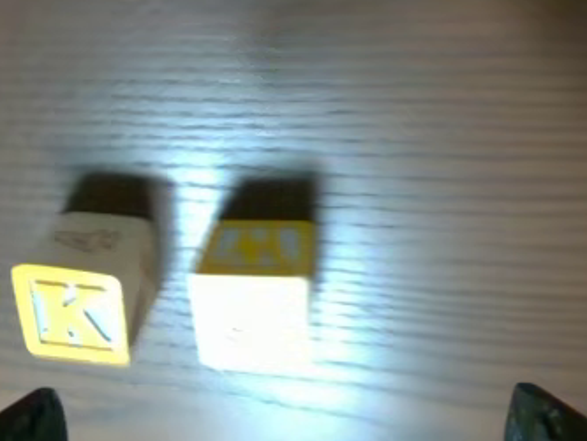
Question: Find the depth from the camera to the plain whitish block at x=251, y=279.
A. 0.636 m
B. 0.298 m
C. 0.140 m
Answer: C

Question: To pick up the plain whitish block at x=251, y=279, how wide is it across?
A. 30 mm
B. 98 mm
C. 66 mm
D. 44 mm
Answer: A

